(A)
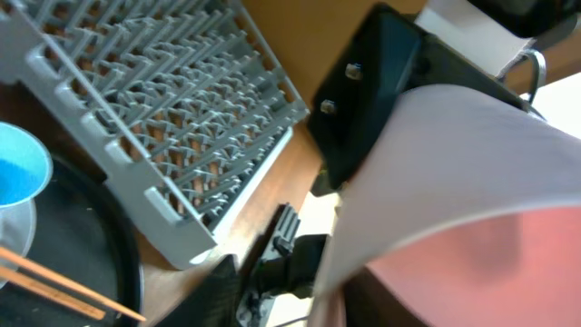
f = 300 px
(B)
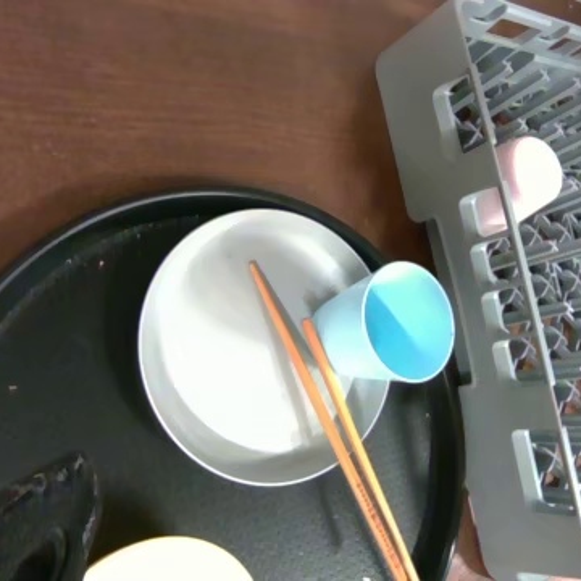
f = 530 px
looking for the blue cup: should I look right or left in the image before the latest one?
Left.
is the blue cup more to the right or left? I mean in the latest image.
Right.
